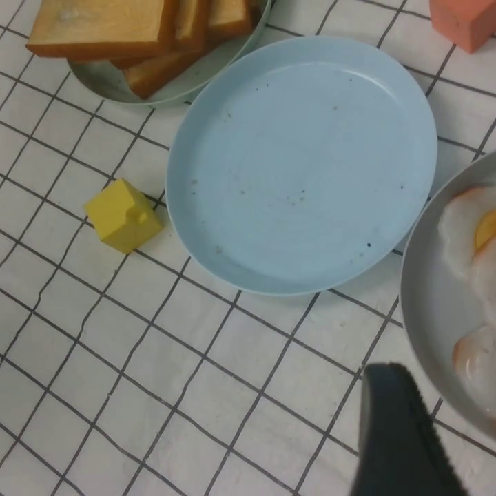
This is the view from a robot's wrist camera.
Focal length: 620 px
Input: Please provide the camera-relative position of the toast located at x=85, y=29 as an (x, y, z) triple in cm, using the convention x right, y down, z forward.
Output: (-11.4, -16.5, 45.2)
